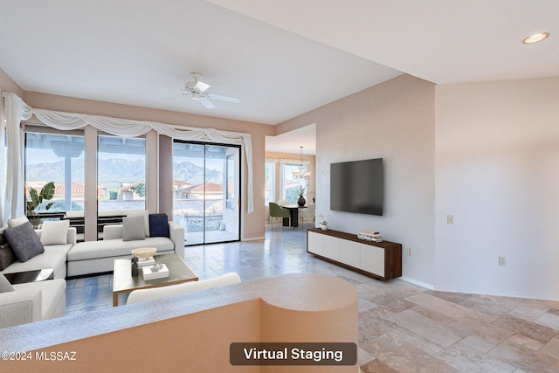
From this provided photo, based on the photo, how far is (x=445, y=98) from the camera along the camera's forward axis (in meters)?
3.55

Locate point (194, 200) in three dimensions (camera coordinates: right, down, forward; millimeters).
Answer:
(-2064, 339, 6297)

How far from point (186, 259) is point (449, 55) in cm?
514

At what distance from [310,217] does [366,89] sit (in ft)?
18.0

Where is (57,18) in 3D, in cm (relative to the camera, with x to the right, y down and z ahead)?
(-227, -172, 266)

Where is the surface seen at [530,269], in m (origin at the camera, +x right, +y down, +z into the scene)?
(3.19, 1.05, 3.30)

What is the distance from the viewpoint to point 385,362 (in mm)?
2086

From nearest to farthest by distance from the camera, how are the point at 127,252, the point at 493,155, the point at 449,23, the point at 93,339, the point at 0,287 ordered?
the point at 93,339 < the point at 0,287 < the point at 449,23 < the point at 493,155 < the point at 127,252

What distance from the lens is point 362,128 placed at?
463 centimetres

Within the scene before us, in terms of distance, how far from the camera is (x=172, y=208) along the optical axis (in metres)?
5.92

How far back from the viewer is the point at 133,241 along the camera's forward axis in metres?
4.35

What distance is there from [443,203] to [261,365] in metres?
3.44

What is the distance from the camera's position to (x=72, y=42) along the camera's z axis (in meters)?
3.09

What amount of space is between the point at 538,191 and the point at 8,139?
7460mm

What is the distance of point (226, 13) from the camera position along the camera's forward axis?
8.34 ft

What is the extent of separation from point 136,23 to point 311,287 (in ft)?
10.2

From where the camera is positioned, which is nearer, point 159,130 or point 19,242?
point 19,242

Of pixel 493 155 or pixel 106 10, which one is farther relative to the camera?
pixel 493 155

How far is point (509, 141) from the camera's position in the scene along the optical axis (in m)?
3.38

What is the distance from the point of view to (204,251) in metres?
5.71

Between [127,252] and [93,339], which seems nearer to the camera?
[93,339]

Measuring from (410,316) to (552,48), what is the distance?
308cm

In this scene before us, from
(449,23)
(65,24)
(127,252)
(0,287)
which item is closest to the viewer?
(0,287)
